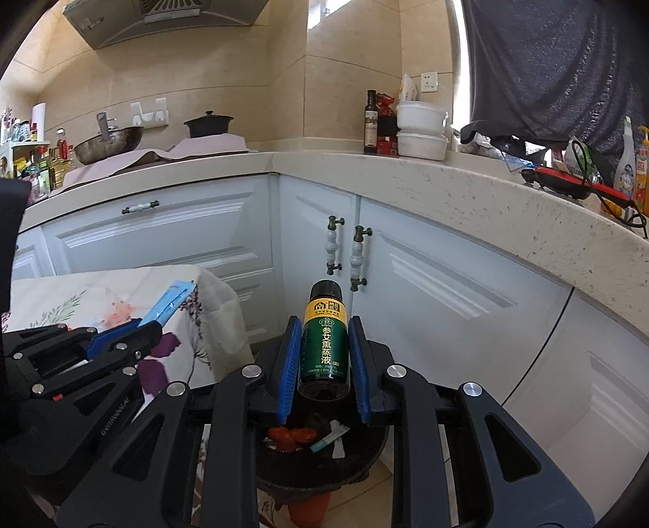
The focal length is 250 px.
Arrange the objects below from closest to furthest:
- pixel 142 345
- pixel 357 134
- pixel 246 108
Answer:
pixel 142 345 → pixel 357 134 → pixel 246 108

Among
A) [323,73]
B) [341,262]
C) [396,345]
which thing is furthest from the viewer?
[323,73]

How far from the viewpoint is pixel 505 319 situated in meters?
0.213

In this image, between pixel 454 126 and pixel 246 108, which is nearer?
pixel 454 126

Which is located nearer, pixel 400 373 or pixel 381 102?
pixel 400 373

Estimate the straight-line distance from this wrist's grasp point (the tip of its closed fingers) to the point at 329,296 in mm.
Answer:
19

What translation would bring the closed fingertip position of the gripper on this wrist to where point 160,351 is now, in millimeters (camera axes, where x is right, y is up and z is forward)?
(-180, -61, 86)

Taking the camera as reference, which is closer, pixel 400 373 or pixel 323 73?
pixel 400 373

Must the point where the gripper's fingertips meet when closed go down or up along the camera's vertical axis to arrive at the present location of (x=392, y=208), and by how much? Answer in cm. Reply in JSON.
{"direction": "up", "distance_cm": 11.2}

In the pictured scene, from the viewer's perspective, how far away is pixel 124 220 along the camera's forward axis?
525mm

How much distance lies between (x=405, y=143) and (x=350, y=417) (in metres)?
0.787

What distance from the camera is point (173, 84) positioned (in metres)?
0.791

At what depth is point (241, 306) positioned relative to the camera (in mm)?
830

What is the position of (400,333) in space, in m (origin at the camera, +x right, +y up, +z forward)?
(0.118, -0.113, 0.375)

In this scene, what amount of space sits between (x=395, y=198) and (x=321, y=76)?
69.3 centimetres

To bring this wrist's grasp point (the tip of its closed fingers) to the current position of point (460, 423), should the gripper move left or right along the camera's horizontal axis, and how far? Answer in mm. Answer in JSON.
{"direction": "right", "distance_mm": 40}

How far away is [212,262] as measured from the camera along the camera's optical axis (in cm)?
72.0

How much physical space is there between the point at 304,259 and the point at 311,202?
0.163 metres

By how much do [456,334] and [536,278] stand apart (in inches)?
5.21

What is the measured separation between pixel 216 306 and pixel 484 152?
0.860 metres

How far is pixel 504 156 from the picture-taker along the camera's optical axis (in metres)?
0.546

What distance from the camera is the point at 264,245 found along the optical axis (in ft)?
2.594

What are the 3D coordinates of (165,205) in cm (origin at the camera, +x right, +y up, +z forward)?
(-44.2, 15.6, 57.6)

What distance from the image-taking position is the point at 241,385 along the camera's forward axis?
6.9 cm

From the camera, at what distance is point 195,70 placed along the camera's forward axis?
80.9 centimetres

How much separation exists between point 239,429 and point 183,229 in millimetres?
711

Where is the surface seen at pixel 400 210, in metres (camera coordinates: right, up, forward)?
(0.102, 0.070, 0.328)
